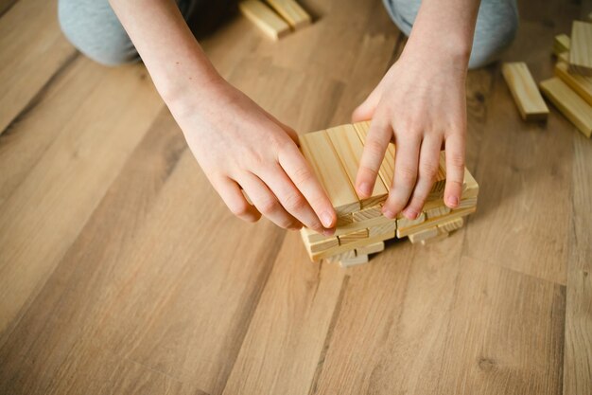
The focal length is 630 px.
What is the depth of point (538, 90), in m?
0.644
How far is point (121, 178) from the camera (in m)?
0.627
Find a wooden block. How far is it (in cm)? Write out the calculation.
Location: (329, 171)
Edge pixels: (309, 133), (351, 211)
Size in the image = √((351 - 309)² + (211 - 133)²) = 89 px
Physical size ≈ 6.8 cm
Distance = focal length · physical size / size in the image = 630 · 6.8 / 89 = 48.1 cm
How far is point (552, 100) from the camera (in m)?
0.640
